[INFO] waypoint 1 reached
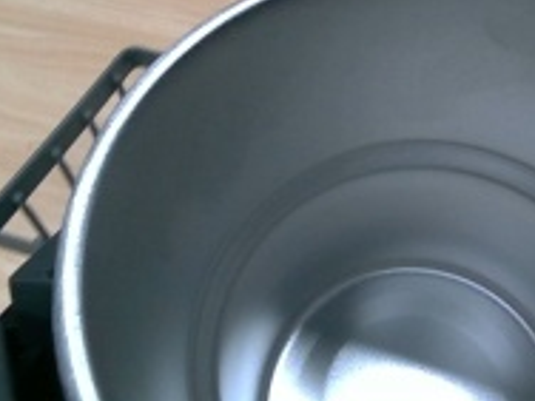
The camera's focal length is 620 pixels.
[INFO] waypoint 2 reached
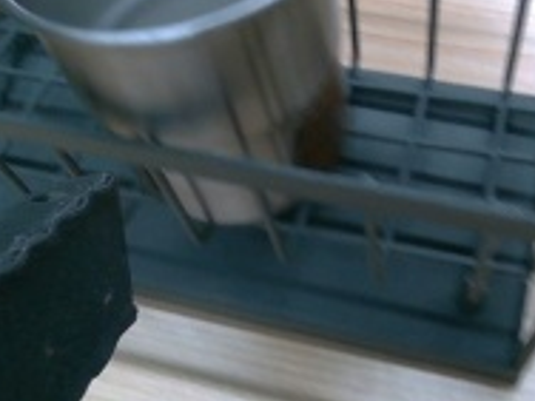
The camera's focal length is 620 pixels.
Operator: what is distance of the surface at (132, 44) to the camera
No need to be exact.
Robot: 5 inches
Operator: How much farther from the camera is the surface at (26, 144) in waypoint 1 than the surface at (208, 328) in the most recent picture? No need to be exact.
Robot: 6 inches
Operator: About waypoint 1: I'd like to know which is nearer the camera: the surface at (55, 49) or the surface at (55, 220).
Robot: the surface at (55, 220)
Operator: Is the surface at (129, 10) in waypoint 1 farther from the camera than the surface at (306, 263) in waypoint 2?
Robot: yes
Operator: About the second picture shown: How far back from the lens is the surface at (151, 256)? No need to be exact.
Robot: 9 inches
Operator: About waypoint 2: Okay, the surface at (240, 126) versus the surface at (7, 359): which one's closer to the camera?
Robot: the surface at (7, 359)
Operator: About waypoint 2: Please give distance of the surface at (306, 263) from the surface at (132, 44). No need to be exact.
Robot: 4 inches
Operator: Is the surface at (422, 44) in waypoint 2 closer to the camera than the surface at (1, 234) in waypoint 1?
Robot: no
